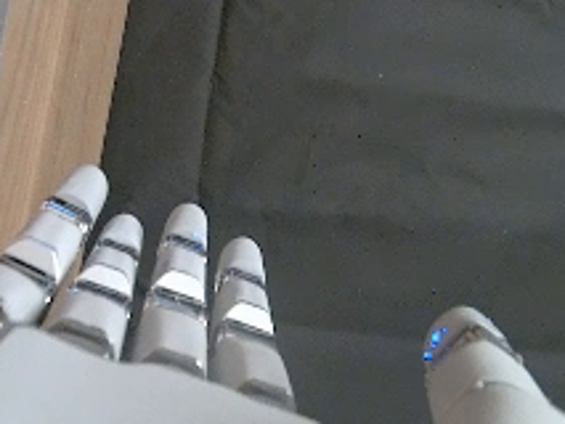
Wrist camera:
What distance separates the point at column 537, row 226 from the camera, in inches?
22.4 inches

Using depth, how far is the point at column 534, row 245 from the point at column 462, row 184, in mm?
85 millimetres

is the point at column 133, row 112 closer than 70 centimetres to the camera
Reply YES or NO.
YES

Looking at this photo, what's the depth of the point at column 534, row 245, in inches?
22.4 inches

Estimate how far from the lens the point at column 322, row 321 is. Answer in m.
0.543 metres

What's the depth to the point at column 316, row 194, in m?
0.539 metres

